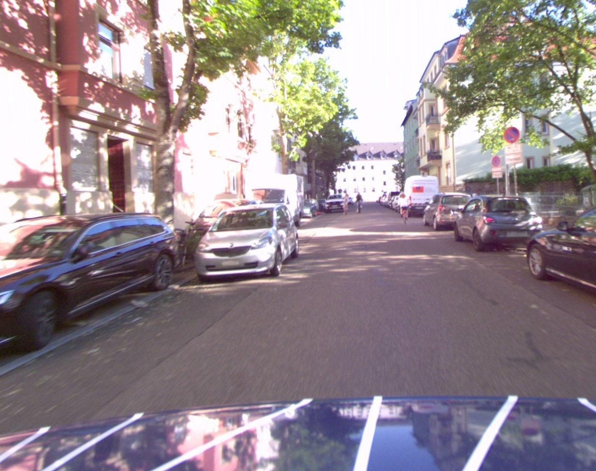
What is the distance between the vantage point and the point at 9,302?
5084mm

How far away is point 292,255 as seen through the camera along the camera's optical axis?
405 inches

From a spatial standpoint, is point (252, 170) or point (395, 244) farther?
point (252, 170)

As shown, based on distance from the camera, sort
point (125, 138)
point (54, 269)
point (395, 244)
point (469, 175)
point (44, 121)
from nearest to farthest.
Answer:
point (54, 269) < point (44, 121) < point (395, 244) < point (125, 138) < point (469, 175)

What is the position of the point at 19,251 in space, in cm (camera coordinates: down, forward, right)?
(18, 712, -407)

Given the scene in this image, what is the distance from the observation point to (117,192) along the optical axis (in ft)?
47.8

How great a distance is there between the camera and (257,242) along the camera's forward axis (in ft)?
27.2

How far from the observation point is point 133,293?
284 inches

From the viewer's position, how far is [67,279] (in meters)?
5.86

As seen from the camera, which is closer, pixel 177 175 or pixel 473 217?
pixel 473 217

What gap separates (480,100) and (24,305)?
14.2 metres

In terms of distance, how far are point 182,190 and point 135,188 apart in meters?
3.37

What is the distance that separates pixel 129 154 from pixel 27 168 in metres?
4.15

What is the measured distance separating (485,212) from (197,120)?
7815mm

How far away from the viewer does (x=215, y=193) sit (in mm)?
22145

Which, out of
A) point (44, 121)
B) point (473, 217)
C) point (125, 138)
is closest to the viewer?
point (473, 217)

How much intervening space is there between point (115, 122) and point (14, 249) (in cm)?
697

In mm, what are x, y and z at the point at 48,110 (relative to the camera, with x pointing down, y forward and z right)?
(-3122, 10980, -5873)

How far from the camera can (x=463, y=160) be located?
28.9m

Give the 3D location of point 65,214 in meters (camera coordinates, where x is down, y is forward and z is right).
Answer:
(-0.60, 11.64, -5.68)

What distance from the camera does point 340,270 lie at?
29.6 feet

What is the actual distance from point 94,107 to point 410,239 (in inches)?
410

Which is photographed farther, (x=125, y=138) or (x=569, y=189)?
(x=569, y=189)
